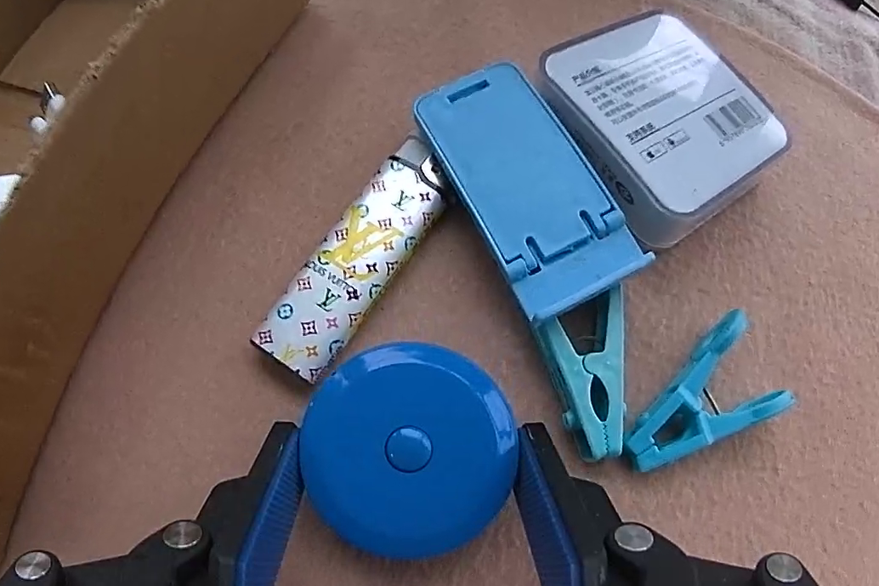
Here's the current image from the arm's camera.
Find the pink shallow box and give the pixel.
Can't see any pink shallow box

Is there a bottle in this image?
No

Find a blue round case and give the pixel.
408,450

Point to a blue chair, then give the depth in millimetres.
Not in view

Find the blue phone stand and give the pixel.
531,195

